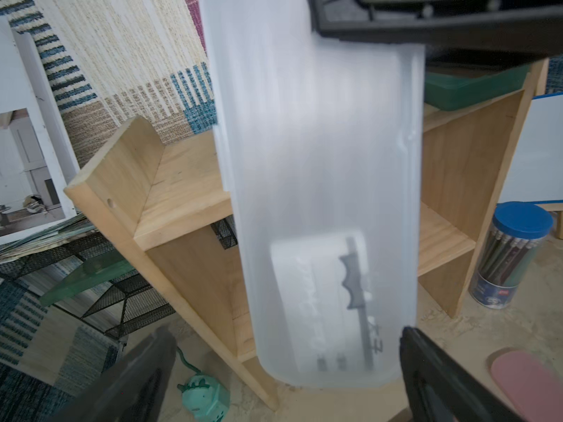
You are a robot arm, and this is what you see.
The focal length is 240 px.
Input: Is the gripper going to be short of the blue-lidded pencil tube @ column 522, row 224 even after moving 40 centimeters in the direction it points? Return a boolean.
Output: false
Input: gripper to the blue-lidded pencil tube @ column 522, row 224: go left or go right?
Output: right
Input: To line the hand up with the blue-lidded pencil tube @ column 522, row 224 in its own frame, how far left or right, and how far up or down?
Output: right: 35.7 centimeters, down: 10.0 centimeters
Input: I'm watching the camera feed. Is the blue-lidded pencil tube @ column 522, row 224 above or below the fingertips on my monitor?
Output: above
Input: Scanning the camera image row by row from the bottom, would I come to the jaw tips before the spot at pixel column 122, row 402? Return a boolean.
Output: false
